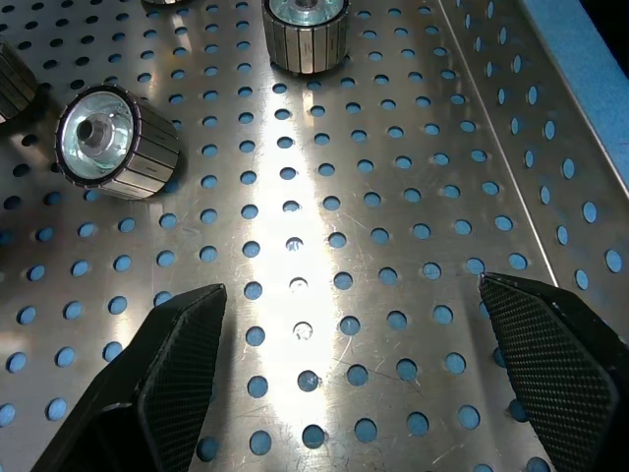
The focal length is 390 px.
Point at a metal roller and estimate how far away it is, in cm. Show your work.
Position in the image: (116, 147)
Endpoints: (57, 124), (177, 157)
Span in the image = sqrt((177 - 57)^2 + (157 - 124)^2) = 124 px
Actual span ≈ 4.2 cm
Distance from the camera = focal length * actual span / span in the image = 390 * 4.2 / 124 = 13.2 cm
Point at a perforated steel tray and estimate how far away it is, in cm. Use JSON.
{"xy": [348, 196], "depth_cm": 14.0}
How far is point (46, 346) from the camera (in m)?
0.121
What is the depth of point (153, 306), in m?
0.125
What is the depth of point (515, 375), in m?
0.089
